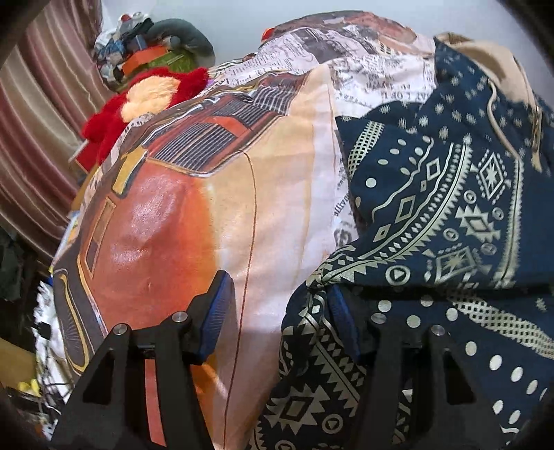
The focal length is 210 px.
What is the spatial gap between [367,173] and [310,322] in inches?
4.61

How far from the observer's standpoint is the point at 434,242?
0.349 ft

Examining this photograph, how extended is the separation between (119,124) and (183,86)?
14.6 cm

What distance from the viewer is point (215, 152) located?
139 millimetres

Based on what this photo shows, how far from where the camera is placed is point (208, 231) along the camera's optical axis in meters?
0.120

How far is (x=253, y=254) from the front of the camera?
125 mm

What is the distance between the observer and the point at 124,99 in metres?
0.283

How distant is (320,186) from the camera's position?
0.156m

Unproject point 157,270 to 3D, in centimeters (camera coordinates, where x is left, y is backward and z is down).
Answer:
(6.9, -10.5, 2.6)

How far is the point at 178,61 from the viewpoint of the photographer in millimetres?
974

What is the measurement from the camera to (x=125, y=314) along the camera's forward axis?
0.297 ft

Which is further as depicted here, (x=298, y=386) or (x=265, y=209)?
(x=265, y=209)

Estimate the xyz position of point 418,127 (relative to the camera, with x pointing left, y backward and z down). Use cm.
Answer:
(-13.3, -15.5, -9.2)

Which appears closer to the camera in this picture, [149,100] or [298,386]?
[298,386]

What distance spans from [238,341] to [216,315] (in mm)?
38

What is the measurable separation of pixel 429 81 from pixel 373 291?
0.811 feet

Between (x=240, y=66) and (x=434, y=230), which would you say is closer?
(x=434, y=230)

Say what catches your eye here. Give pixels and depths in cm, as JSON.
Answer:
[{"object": "bedspread", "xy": [193, 214], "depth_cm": 12.0}]
